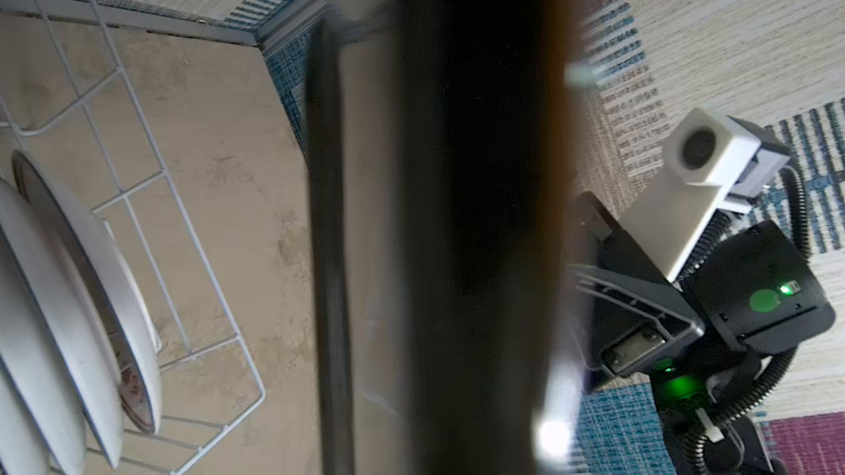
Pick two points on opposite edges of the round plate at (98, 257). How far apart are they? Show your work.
Physical span ≈ 14.2 cm
Edges: (50, 178), (162, 412)
Apparent span = √((162 − 50)² + (412 − 178)²) = 259 px
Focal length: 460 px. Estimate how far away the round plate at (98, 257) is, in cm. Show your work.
Distance from the camera = focal length × physical span / apparent span = 460 × 14.2 / 259 = 25.2 cm
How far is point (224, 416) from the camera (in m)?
0.50
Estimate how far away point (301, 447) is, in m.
0.58
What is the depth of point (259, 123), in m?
0.69
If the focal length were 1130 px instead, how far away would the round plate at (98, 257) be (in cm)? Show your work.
Distance from the camera = focal length × physical span / apparent span = 1130 × 14.2 / 259 = 62.0 cm
